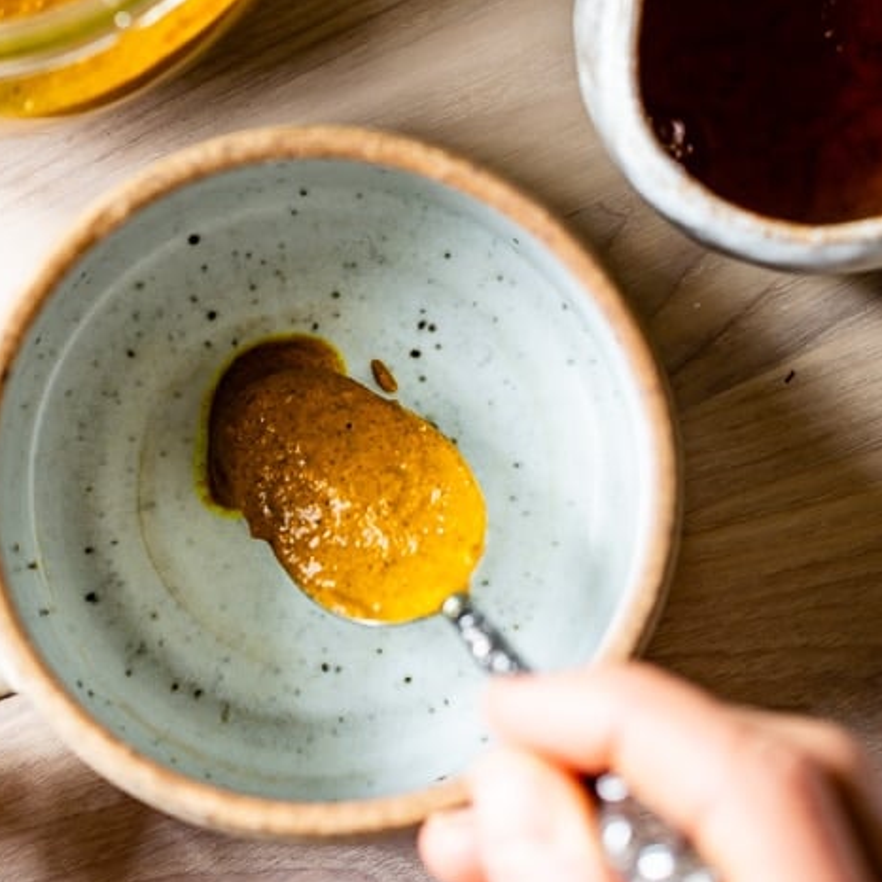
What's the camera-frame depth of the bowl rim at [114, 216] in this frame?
The camera is 16.8 inches from the bowl rim at [114, 216].
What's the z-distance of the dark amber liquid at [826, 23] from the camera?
It's 17.7 inches away.
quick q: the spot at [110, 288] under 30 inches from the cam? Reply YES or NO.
YES
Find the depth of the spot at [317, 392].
It's 18.2 inches away.
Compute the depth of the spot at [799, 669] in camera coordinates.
Roughly 18.3 inches from the viewpoint.
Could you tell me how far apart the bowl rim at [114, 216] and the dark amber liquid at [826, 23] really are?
I get 4.6 inches.
